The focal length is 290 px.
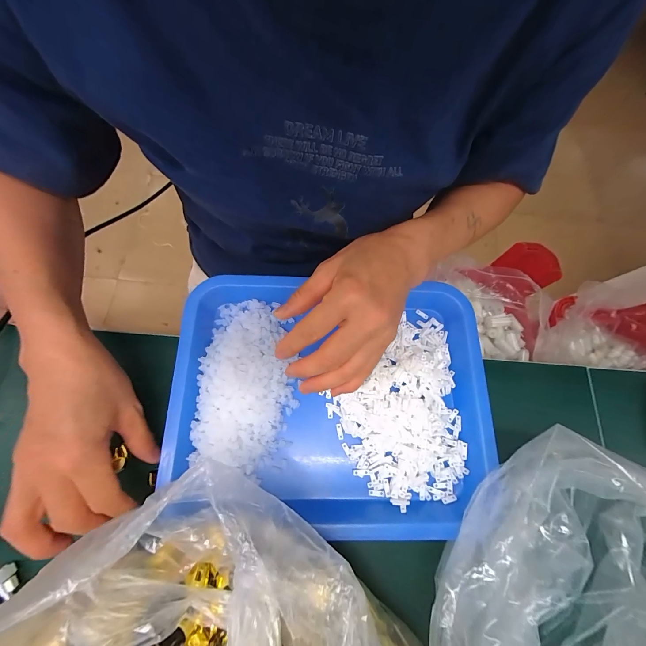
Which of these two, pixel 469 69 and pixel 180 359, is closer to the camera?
pixel 469 69

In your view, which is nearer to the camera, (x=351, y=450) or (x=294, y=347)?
(x=294, y=347)

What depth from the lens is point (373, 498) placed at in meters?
0.256

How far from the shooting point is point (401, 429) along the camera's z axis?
0.256m

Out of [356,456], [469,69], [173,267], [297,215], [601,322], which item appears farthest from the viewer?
[173,267]

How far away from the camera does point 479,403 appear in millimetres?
264

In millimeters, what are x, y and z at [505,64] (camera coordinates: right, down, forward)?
(112, -159, 176)

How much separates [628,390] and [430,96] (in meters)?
0.353

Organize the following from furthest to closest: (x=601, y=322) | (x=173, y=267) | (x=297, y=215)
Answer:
(x=173, y=267)
(x=601, y=322)
(x=297, y=215)

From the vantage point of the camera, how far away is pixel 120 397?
0.223 m

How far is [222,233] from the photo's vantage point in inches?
12.41

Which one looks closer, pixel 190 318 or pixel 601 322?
pixel 190 318

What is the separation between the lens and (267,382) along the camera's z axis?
267 millimetres

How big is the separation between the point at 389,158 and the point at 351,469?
25.8 cm

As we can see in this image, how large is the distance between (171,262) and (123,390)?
1.064m

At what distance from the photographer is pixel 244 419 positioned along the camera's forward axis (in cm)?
25.1

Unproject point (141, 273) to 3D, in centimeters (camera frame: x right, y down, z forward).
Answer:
(-67.4, -18.3, 106.4)

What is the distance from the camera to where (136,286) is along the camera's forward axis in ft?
3.429

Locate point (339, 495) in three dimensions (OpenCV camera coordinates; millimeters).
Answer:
(15, 156, 259)

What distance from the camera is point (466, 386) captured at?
10.83 inches

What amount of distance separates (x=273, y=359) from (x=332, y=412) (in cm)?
7.6

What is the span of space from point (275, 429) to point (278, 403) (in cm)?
2.3

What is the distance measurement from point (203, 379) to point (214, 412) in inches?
1.26
